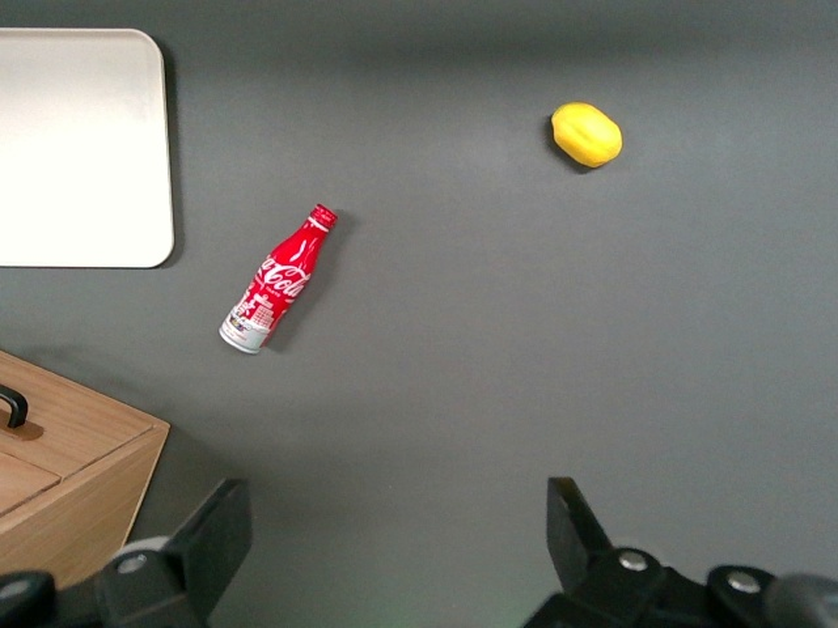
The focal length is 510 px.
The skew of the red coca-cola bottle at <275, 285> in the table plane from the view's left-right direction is 54 deg.
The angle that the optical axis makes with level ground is 82 deg.
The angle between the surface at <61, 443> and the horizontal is 89 deg.
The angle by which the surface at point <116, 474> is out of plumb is 0 deg.
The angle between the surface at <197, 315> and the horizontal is 0 deg.
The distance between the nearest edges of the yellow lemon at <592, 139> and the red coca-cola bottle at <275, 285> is 25.3 centimeters.
